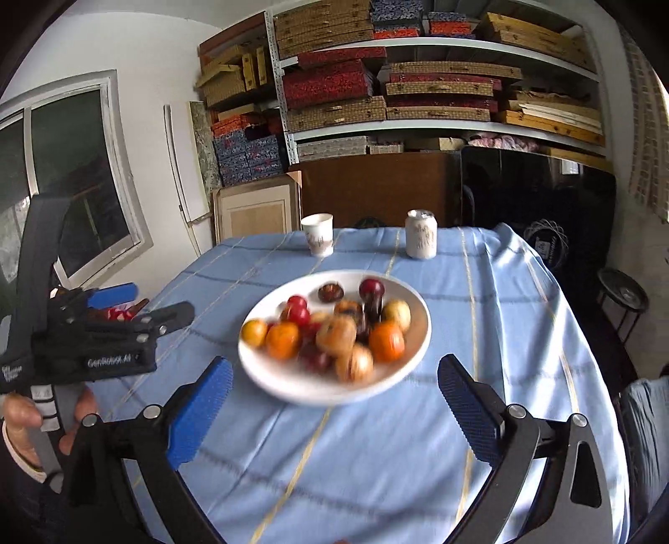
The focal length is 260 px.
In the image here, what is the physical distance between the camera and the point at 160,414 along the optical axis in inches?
2.50

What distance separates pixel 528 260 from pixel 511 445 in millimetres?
517

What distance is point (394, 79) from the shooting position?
3.141 ft

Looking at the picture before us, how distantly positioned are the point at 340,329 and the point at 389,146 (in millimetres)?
1243

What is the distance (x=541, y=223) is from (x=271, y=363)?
132.4cm

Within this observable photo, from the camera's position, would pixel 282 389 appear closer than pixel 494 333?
Yes

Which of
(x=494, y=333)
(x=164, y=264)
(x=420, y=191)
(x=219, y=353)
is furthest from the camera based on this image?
(x=164, y=264)

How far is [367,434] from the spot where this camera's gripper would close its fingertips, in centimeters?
15.6

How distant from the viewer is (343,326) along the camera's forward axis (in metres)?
0.27

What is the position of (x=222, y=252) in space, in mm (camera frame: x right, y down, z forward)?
(-333, -96, 699)

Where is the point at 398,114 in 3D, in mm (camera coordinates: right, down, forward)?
(307, -842, 1039)

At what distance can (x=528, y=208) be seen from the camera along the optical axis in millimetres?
942

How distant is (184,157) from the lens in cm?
128.1

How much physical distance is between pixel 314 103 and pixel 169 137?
0.91m

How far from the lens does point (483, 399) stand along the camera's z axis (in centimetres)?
7.3

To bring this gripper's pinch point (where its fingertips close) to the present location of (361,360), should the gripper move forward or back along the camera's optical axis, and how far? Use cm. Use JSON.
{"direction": "forward", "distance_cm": 13.9}

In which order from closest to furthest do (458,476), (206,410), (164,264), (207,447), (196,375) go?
(206,410)
(458,476)
(207,447)
(196,375)
(164,264)

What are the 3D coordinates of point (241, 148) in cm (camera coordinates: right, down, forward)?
(-62.4, -89.9, 144.7)

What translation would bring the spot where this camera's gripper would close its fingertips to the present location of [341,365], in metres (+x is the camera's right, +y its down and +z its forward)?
(0.005, 0.050, 0.141)

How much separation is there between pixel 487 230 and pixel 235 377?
638 mm

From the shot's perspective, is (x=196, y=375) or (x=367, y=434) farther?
(x=196, y=375)

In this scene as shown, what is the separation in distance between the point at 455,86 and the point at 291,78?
2.691 feet

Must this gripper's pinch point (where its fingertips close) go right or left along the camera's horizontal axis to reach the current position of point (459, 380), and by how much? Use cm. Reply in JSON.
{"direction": "right", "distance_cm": 4.7}

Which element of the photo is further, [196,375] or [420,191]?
[420,191]

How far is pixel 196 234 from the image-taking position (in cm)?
151.8

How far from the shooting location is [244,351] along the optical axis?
30.7cm

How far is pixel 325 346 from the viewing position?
10.61 inches
